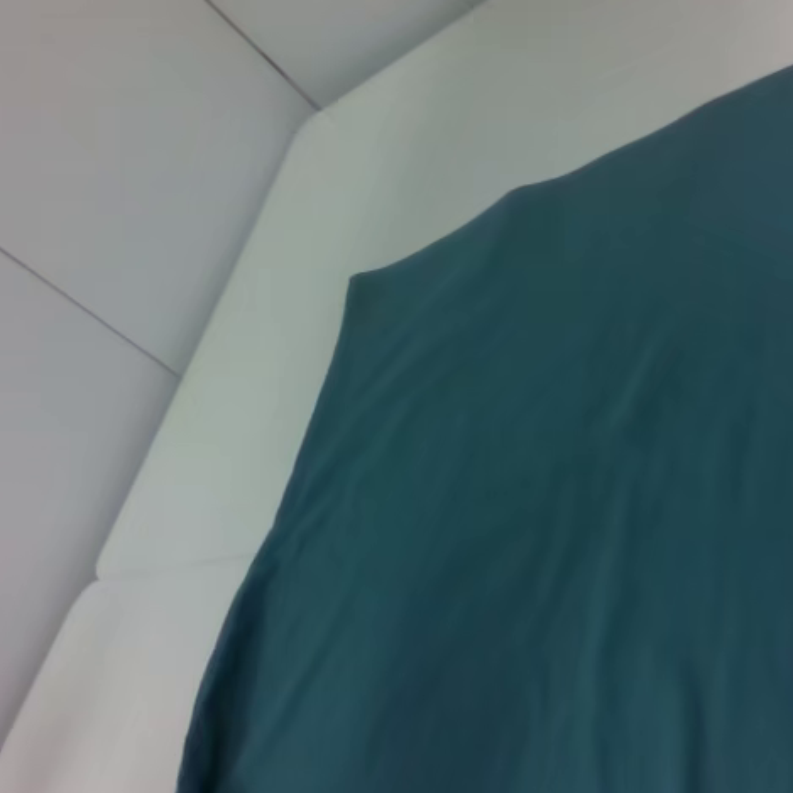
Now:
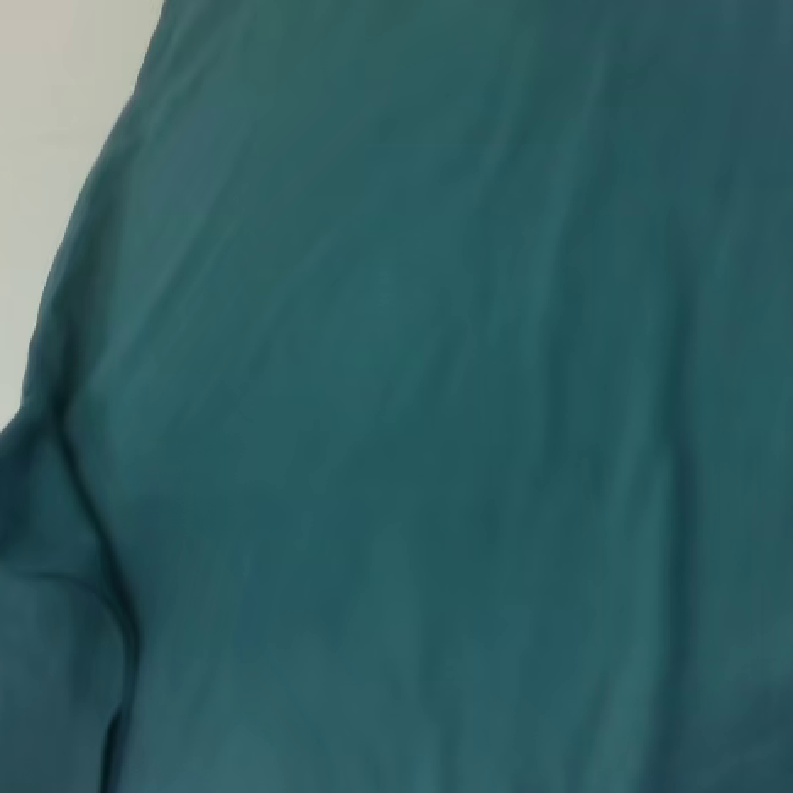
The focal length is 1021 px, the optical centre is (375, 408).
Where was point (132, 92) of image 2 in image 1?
[272, 526]
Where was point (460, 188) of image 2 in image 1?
[521, 608]
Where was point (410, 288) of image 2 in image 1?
[485, 691]
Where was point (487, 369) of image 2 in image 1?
[548, 762]
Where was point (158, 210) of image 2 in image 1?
[289, 623]
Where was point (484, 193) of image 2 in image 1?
[539, 612]
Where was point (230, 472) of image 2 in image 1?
out of view
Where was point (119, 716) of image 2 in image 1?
out of view
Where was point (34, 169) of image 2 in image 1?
[193, 588]
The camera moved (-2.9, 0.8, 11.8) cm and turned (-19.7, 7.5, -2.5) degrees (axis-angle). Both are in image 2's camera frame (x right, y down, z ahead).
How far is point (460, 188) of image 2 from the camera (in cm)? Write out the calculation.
Same point in image 1: (521, 608)
Lens distortion: small
Without the rotation = (521, 608) rotated by (19.7, -7.5, 2.5) degrees = (383, 256)
Parallax in x = 383 − 460 = -77 px
Pixels from centre = 383 − 375 = 8 px
Depth = (focal length × move right − pixels from centre × move ahead) / parallax = (1021 × (-2.9) − 8 × 11.8) / (-77) = (-2960.9 − 94.4) / (-77) = -3055.3 / (-77) = 39.7 cm
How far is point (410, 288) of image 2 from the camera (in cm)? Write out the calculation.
Same point in image 1: (485, 691)
Lens distortion: small
Without the rotation = (485, 691) rotated by (19.7, -7.5, 2.5) degrees = (344, 333)
Parallax in x = 344 − 410 = -66 px
Pixels from centre = 344 − 375 = -31 px
Depth = (focal length × move right − pixels from centre × move ahead) / parallax = (1021 × (-2.9) − (-31) × 11.8) / (-66) = (-2960.9 − (-365.8)) / (-66) = -2595.1 / (-66) = 39.3 cm
